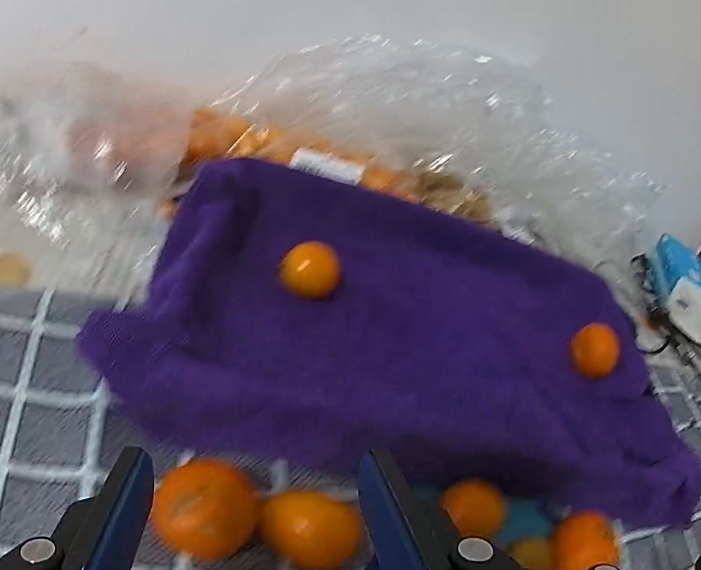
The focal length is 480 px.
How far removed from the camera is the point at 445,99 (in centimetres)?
42.1

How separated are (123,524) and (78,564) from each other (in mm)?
18

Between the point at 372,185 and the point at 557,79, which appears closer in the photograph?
the point at 372,185

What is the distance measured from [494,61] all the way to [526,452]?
1.242 feet

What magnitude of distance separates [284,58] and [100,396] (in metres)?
0.300

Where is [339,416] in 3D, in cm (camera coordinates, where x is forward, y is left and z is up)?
(19.3, 0.4, -5.4)

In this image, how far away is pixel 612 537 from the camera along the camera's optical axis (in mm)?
191

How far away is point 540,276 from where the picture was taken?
38.2 cm

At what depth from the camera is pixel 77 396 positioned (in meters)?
0.190

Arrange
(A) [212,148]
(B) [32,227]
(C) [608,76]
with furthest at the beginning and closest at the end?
(C) [608,76]
(A) [212,148]
(B) [32,227]

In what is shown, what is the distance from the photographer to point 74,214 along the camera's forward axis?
0.256 m

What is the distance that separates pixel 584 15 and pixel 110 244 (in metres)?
0.505

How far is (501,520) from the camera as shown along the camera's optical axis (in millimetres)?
195

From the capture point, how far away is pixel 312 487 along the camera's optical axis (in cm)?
20.0

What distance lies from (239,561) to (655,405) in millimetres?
296

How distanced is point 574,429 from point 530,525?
8.4 centimetres

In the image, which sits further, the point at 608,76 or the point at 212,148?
the point at 608,76

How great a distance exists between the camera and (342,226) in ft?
1.150

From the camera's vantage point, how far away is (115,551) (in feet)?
0.225

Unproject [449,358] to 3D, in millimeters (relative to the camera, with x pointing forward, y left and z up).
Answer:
(290, -62, -44)

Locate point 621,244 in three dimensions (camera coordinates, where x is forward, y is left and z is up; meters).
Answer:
(0.481, -0.314, 0.053)

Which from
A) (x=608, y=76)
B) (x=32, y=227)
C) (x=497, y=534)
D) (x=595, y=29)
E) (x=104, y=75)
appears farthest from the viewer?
(x=608, y=76)

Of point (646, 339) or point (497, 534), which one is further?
point (646, 339)
